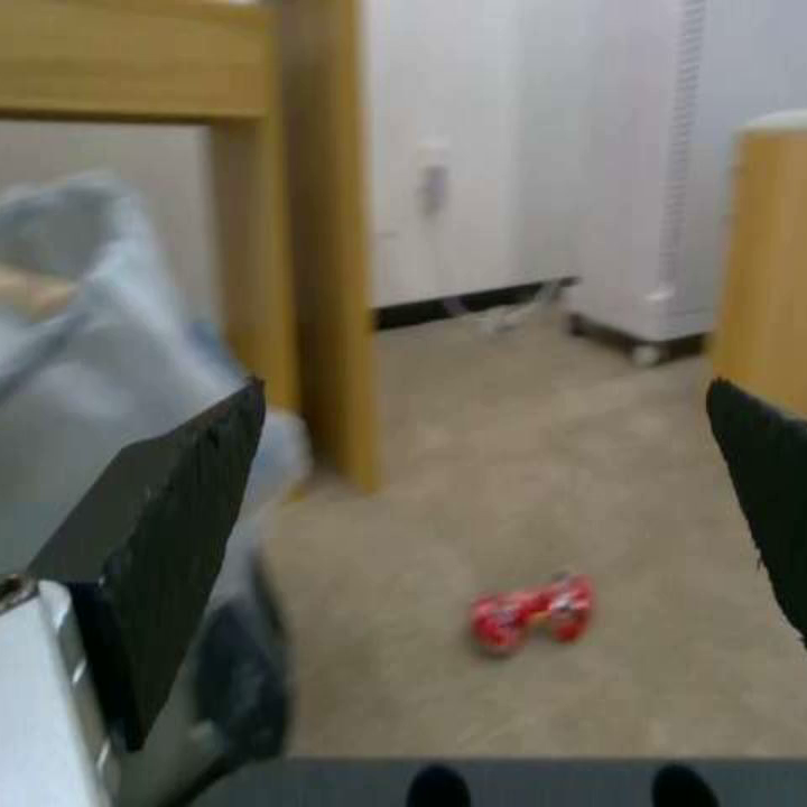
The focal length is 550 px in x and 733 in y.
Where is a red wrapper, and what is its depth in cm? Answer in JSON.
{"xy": [531, 610], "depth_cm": 59.1}
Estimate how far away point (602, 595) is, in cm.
64.5
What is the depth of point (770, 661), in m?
0.574
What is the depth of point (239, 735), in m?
0.326
